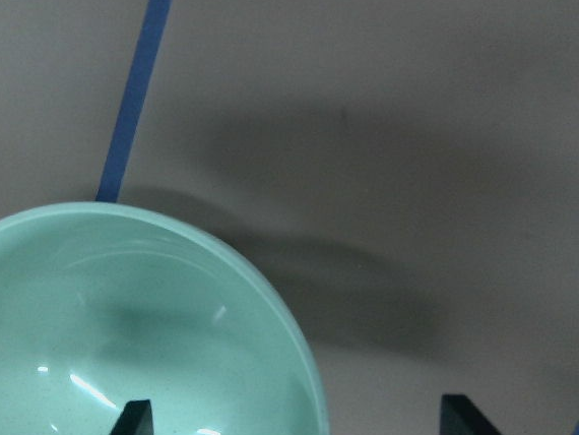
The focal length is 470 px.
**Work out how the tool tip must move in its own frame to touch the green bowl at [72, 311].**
92 mm to the left, 22 mm up, 45 mm forward.

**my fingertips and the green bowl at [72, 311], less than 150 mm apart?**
Yes.

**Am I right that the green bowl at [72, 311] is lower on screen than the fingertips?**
No.

